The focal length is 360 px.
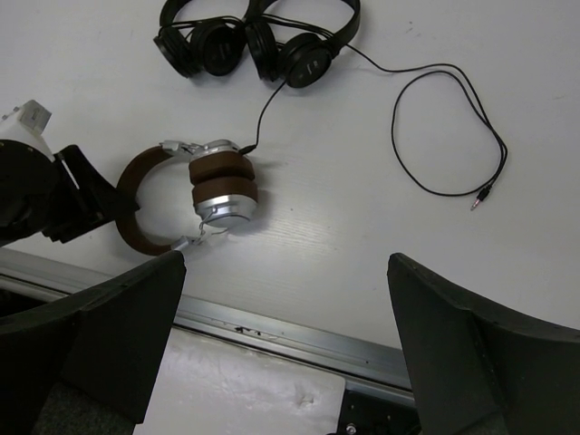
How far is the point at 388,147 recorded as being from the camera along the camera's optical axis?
444mm

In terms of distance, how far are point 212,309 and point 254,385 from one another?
0.349 feet

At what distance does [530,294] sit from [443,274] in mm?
91

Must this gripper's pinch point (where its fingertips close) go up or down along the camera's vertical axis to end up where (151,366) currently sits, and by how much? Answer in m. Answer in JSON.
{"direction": "down", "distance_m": 0.031}

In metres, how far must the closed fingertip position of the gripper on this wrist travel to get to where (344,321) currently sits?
0.296

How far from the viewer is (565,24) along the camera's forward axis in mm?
424

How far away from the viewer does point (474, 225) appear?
0.406 metres

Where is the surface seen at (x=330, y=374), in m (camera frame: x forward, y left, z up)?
(0.407, -0.037, -0.183)

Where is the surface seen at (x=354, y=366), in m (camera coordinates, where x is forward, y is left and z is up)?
(0.408, -0.065, -0.174)

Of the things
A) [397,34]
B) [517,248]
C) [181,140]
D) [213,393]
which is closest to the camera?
[517,248]

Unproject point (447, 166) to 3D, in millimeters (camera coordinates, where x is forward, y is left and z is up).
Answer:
(424, -179, 58)

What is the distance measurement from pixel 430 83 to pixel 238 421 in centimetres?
47.6

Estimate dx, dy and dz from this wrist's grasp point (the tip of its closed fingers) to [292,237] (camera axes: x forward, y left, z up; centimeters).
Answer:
(30.2, 0.1, -1.0)

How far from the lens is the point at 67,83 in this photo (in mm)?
580

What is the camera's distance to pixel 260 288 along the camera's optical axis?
1.471ft

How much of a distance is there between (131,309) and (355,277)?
34.5 centimetres

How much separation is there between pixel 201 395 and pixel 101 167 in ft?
1.178

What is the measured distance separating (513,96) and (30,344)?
0.499 meters

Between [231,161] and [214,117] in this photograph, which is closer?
[231,161]

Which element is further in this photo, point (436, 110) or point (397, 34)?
point (397, 34)

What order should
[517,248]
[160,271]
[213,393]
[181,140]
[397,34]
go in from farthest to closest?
[181,140] > [397,34] > [213,393] > [517,248] > [160,271]

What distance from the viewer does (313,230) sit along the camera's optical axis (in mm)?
446

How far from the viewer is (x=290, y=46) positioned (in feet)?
1.401

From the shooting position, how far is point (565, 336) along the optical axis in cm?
6.3

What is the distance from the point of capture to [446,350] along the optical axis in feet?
0.298

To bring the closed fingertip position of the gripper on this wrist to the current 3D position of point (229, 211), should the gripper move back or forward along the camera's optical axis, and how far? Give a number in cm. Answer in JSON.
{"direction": "forward", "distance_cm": 26.2}

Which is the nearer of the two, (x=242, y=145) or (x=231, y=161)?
(x=231, y=161)
